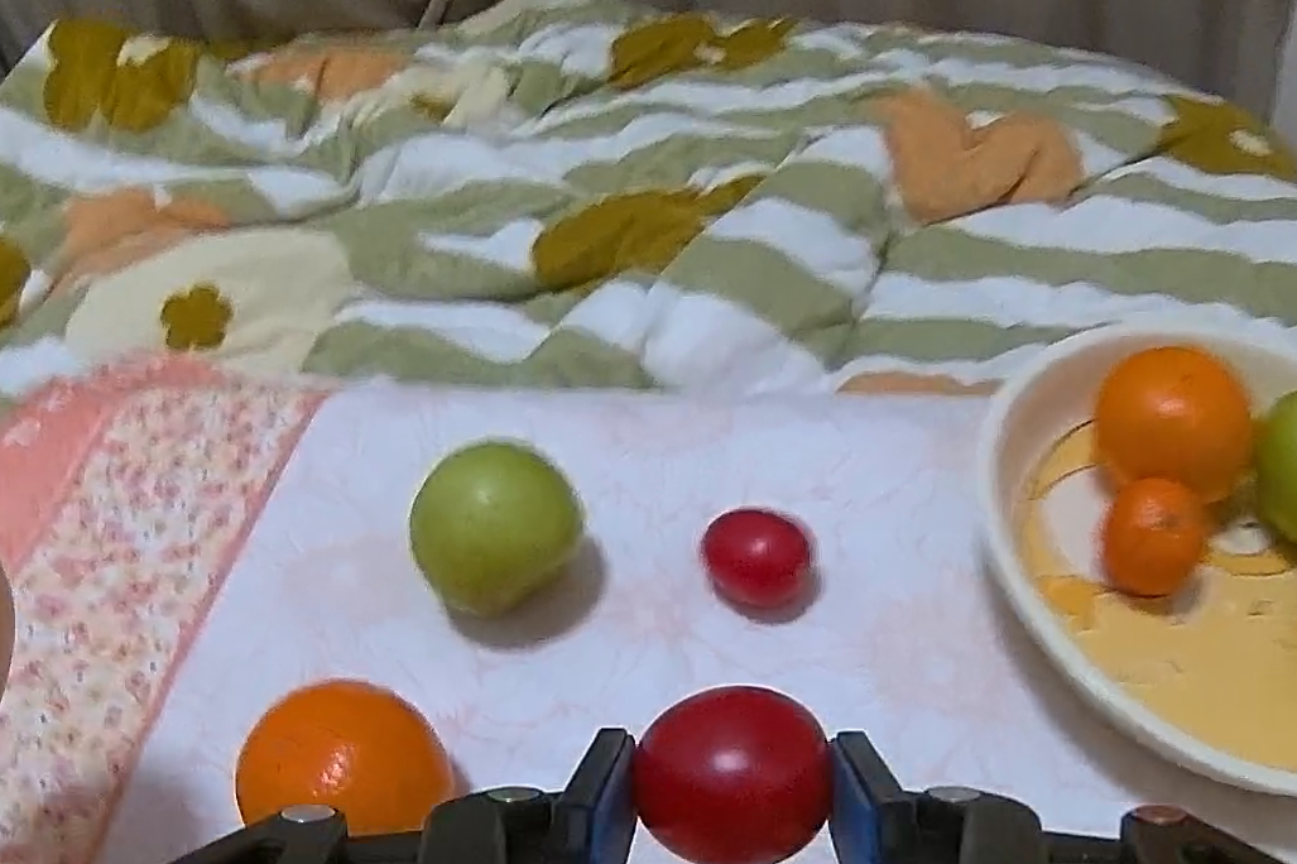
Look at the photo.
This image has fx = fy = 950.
1. In the wrist camera image, does the smaller red tomato near (758,558) need to be moved right or left to be at the mandarin?
Right
2. Is the smaller red tomato near (758,558) to the right of the cream bowl near (1008,567) or to the left of it, in the image?
Left
3. Does the smaller red tomato near (758,558) have a width larger than 5.4 cm? Write 1 for yes and 0 for no.
0
